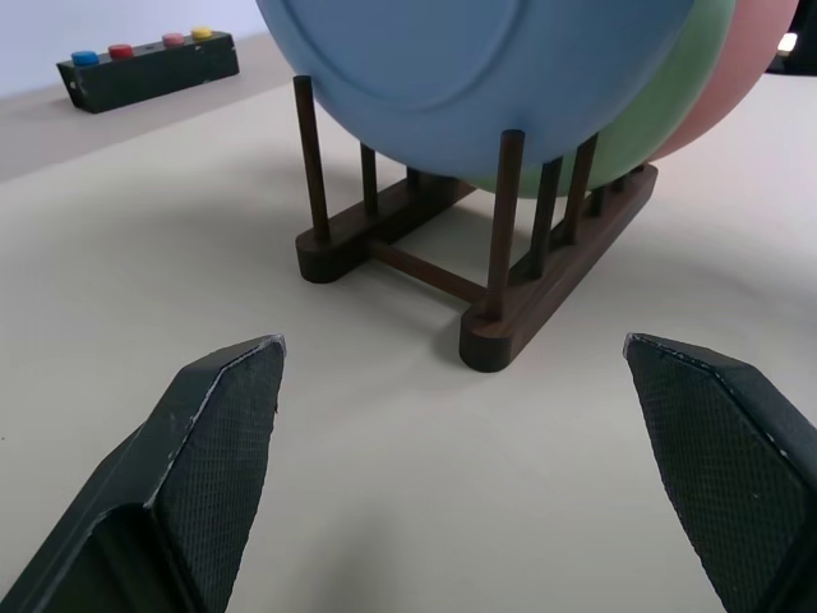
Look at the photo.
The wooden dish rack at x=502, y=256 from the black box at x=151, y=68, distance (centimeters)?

49.2 cm

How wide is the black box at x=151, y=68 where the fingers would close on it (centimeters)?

5.2 cm

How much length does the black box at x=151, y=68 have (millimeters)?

186 mm

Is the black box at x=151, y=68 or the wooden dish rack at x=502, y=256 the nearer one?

the wooden dish rack

